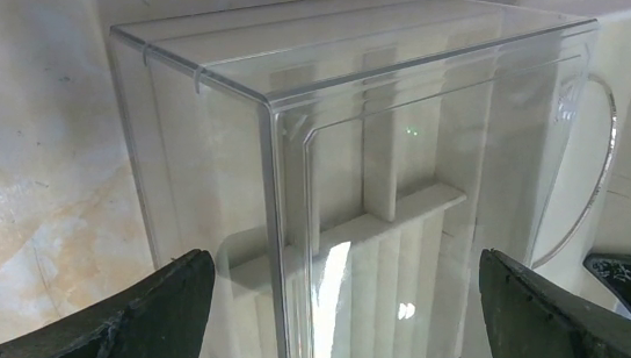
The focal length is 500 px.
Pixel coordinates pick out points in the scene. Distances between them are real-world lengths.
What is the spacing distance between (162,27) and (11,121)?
58mm

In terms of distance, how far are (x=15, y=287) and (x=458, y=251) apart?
0.630 feet

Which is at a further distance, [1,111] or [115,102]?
[115,102]

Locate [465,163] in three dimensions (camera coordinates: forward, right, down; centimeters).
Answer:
(22.6, 6.9, -0.7)

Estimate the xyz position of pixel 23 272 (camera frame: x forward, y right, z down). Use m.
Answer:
(0.189, -0.108, 0.035)

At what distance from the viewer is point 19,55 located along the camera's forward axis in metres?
0.165

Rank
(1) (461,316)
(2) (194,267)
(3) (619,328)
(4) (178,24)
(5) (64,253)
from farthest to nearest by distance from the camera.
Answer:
(1) (461,316) → (5) (64,253) → (4) (178,24) → (2) (194,267) → (3) (619,328)

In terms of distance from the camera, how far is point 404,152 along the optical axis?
0.696ft

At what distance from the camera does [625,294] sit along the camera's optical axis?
0.311 m

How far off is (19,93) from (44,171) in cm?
2.8

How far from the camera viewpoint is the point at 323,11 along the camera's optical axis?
203mm

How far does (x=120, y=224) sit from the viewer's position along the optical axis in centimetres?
20.5

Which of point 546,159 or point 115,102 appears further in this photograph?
point 546,159

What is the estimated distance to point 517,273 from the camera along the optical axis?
0.117 metres

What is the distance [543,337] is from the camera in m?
0.097

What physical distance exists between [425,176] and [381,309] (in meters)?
0.065

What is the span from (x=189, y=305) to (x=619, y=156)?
28.6 cm

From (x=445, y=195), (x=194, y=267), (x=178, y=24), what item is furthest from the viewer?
(x=445, y=195)

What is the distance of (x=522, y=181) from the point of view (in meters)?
0.218

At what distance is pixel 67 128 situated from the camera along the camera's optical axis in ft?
0.593

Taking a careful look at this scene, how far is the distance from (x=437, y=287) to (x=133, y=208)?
153 mm

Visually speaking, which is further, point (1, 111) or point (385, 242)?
point (385, 242)

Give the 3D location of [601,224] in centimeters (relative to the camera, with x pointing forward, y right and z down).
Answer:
(32.3, 19.2, 3.1)
